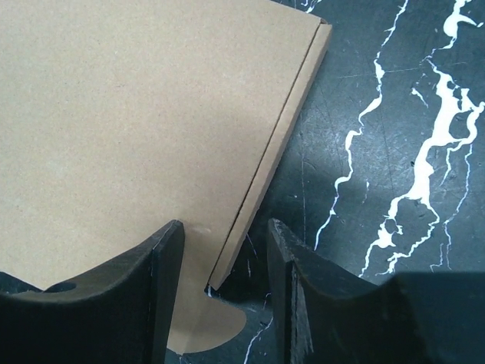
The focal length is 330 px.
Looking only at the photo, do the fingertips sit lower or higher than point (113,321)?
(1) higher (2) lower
(1)
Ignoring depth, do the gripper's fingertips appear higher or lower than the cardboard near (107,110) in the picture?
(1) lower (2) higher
(1)
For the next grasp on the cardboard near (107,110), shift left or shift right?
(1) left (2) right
(1)
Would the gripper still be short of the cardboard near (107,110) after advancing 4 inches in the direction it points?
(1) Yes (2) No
(2)
